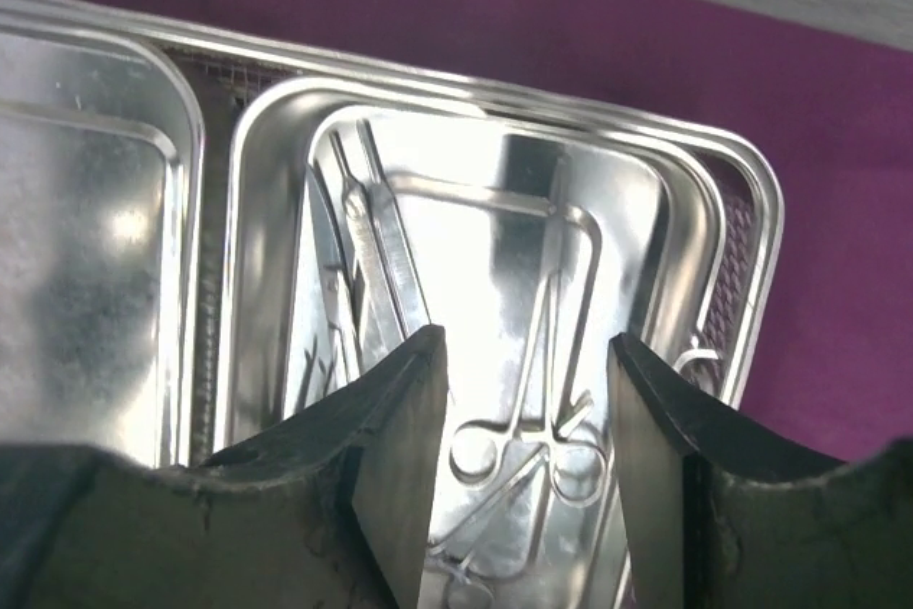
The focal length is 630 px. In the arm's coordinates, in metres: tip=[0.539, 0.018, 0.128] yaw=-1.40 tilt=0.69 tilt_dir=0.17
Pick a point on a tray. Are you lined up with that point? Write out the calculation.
Tray: at (67, 119)
Going straight down, the gripper lands at: (528, 270)
Offset right in the picture ≈ -0.175 m
Offset up in the picture ≈ 0.060 m
Picture right, in the arm's axes = (cos(yaw), sin(yaw)) = (cos(-1.40), sin(-1.40)) = (0.170, -0.985)
Picture up, in the arm's axes = (-sin(yaw), cos(yaw)) = (0.985, 0.170)
Move = offset right · picture right + offset up · picture up = -0.175 · (0.170, -0.985) + 0.060 · (0.985, 0.170) = (0.029, 0.183) m
Target = tip + move = (0.539, 0.018) + (0.029, 0.183) = (0.568, 0.201) m
Length of the move = √(0.029² + 0.183²) = 0.185 m
Lined up (within 0.02 m)? 0.185 ≥ 0.02, so no
